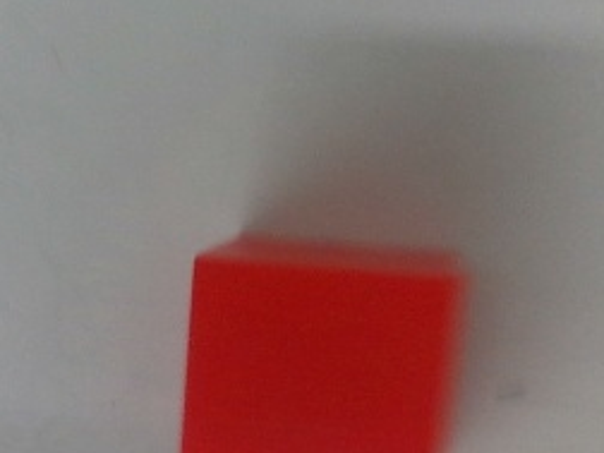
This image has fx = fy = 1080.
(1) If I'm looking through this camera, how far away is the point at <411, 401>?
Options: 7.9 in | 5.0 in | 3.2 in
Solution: 7.9 in
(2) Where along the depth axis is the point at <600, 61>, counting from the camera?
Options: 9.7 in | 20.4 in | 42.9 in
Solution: 9.7 in
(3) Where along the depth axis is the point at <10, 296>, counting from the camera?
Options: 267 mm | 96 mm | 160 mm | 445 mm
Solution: 267 mm
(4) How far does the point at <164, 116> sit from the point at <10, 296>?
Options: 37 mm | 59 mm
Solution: 59 mm
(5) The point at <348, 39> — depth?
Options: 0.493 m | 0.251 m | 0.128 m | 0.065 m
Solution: 0.251 m
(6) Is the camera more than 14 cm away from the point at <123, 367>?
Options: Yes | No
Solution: Yes
